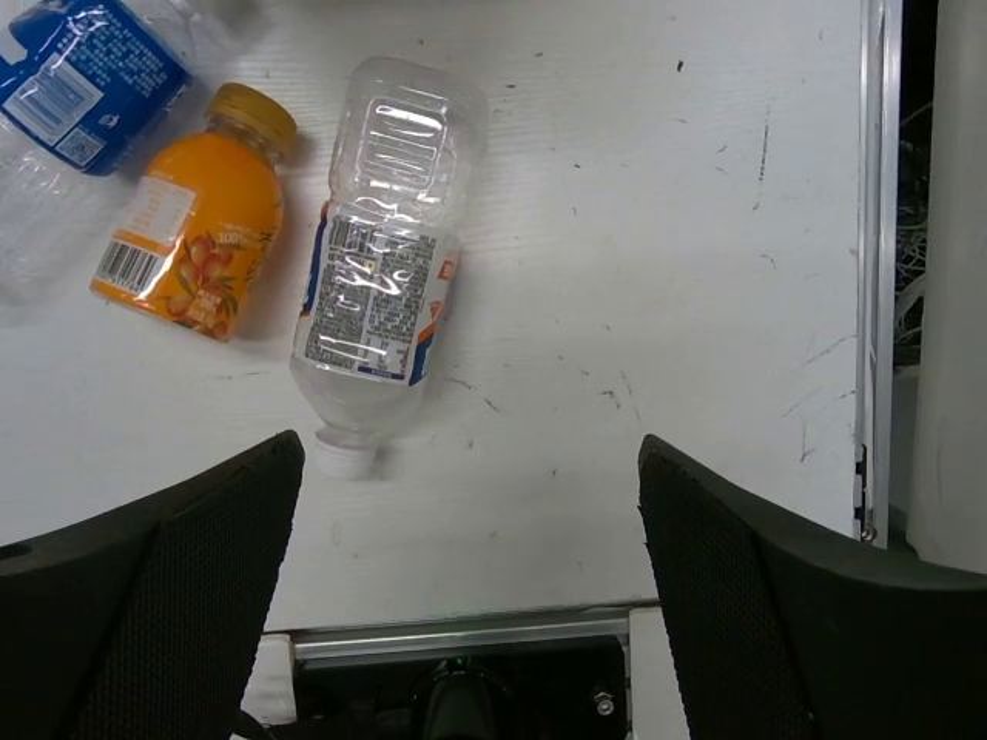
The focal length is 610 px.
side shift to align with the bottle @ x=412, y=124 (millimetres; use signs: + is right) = -31
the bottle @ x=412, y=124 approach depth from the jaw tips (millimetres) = 173
